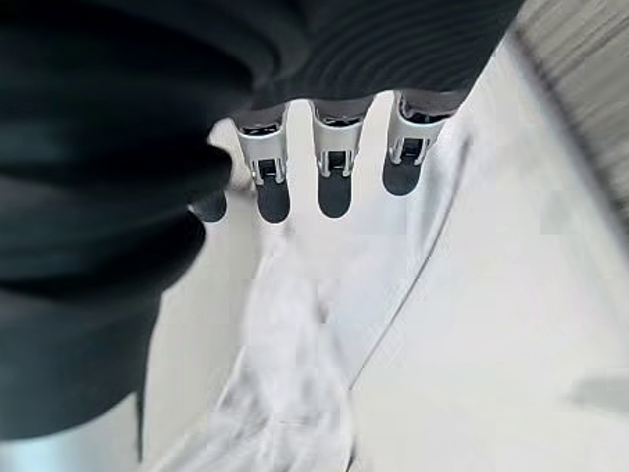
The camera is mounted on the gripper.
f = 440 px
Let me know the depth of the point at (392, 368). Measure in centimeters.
approx. 49cm
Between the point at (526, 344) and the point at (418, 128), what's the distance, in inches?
approx. 11in
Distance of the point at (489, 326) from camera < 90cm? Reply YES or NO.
YES
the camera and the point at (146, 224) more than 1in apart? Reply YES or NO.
YES
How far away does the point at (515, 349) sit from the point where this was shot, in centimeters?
approx. 37cm
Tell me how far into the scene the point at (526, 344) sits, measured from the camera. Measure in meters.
approx. 0.37m
